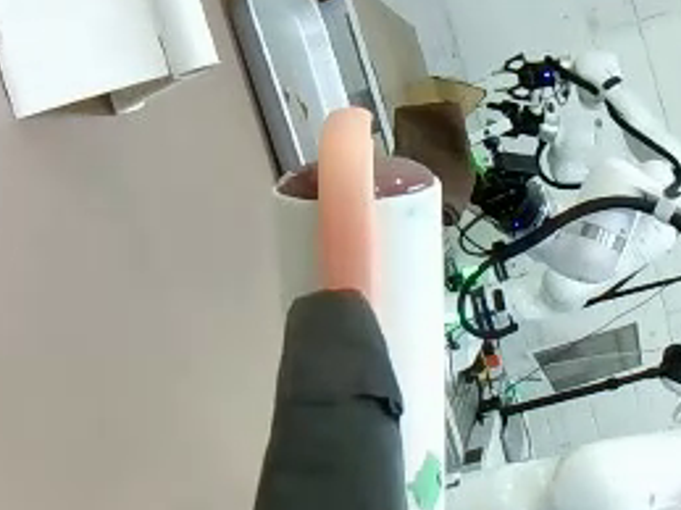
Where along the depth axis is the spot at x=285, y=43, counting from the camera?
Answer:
About 41.6in.
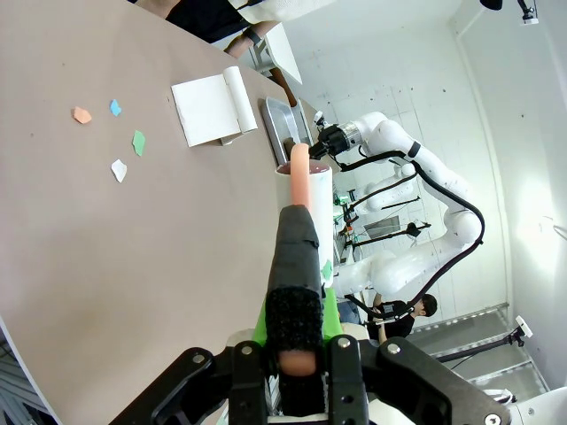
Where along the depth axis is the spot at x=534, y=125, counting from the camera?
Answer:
About 88.4in.
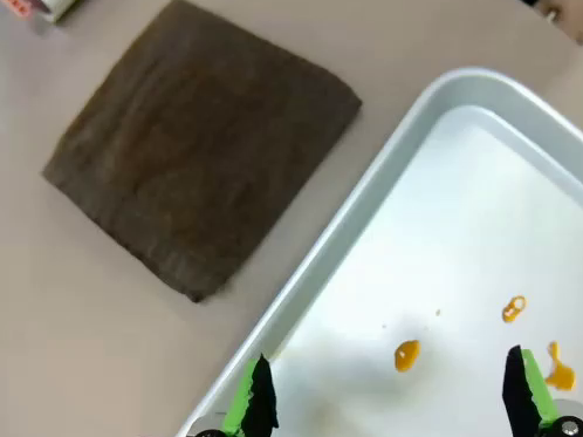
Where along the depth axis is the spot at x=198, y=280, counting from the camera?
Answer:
About 9.3in.
